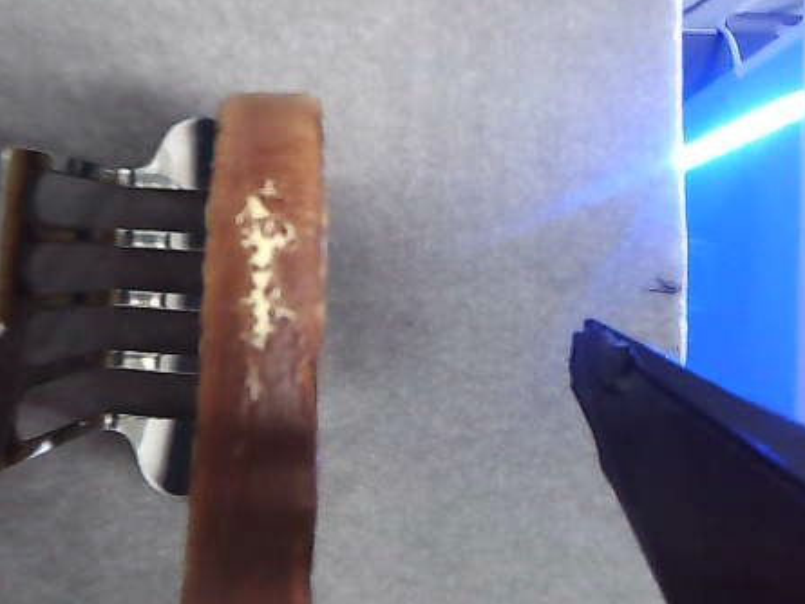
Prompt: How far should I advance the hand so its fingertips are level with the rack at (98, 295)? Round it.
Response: ~5 in.

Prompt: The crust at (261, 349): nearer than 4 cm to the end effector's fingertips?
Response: Yes.

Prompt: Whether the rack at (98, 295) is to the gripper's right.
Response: No.

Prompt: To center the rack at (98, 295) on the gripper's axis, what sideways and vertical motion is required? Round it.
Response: Left by 3 in / down by 2 in.

